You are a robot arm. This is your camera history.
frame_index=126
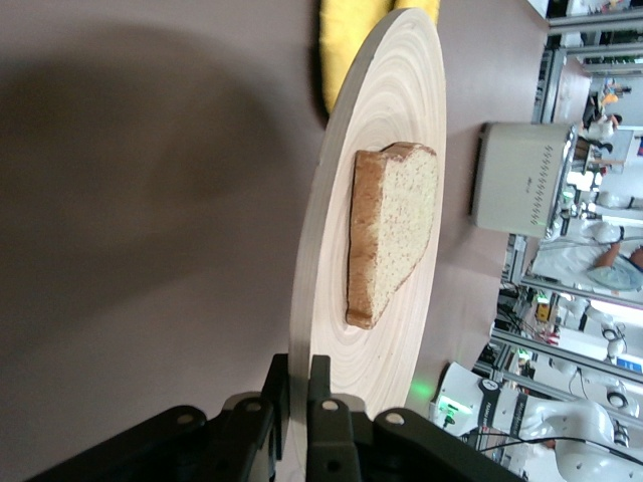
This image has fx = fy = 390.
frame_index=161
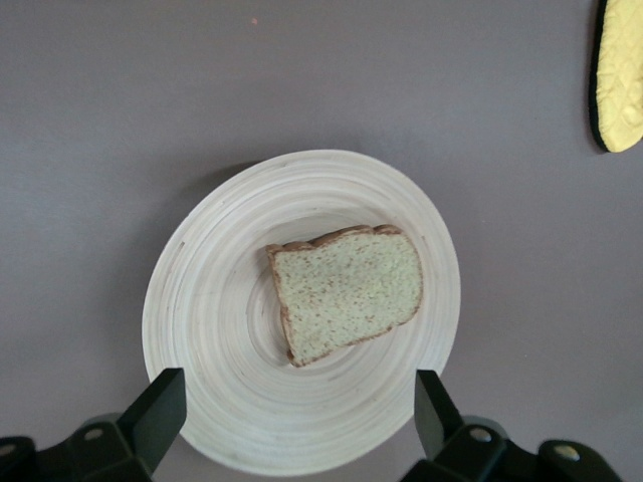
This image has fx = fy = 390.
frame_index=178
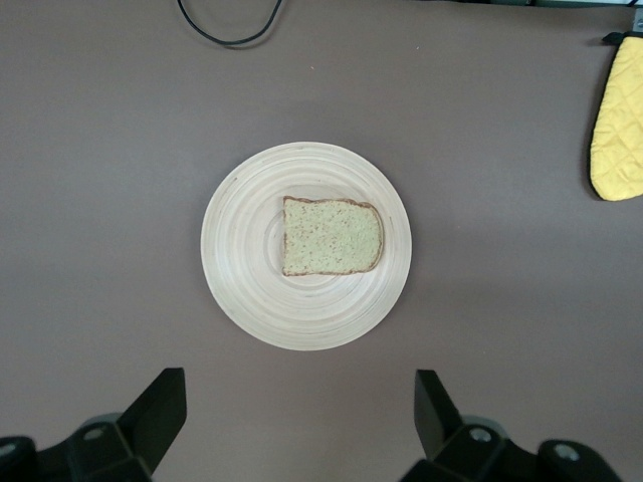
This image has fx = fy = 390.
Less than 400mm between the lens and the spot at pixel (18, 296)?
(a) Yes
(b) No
(b)
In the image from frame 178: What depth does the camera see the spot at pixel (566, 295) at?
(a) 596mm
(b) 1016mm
(a)
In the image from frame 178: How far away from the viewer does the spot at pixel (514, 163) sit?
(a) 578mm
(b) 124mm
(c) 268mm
(a)
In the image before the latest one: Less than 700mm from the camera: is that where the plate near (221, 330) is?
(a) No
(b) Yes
(b)
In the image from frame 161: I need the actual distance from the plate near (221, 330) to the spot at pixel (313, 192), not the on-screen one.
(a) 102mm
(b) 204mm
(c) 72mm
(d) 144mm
(d)
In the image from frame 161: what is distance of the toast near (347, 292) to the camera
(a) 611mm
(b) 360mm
(b)
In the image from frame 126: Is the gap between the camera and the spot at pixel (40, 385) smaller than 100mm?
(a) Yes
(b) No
(b)
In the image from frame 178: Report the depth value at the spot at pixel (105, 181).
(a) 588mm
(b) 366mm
(a)
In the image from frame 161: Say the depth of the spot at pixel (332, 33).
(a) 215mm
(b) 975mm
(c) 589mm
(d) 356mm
(d)
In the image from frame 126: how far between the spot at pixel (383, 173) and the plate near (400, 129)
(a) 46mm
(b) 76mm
(b)
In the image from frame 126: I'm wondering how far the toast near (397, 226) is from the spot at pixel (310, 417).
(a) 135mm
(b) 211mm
(a)
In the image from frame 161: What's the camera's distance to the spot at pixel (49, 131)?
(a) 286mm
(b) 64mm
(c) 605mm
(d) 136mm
(a)
